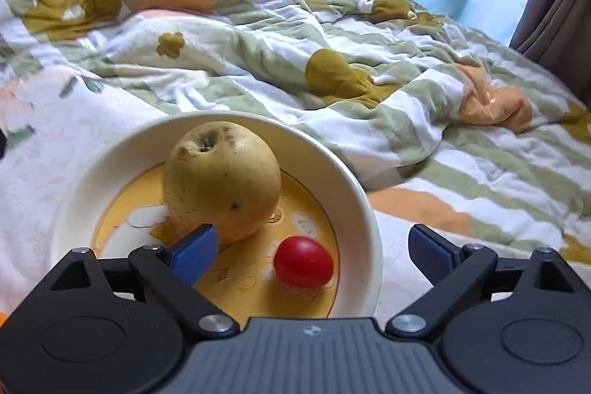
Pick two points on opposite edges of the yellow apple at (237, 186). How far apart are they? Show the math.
Actual size ≈ 6.7 cm
Endpoints: (163, 168), (278, 196)
Size in pixels = √((278 - 163)² + (196 - 168)²) = 118 px
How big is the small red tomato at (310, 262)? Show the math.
Actual size ≈ 3.3 cm
Endpoints: (274, 257), (333, 266)
Size in pixels = √((333 - 274)² + (266 - 257)²) = 60 px
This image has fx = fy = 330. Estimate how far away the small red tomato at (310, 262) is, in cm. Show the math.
Distance = focal length × actual size / size in pixels = 330 × 3.3 / 60 = 18.1 cm
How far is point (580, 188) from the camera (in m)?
0.51
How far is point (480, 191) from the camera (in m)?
0.49
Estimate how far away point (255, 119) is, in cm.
23.1
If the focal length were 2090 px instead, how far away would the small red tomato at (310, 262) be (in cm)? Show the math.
Distance = focal length × actual size / size in pixels = 2090 × 3.3 / 60 = 115.0 cm
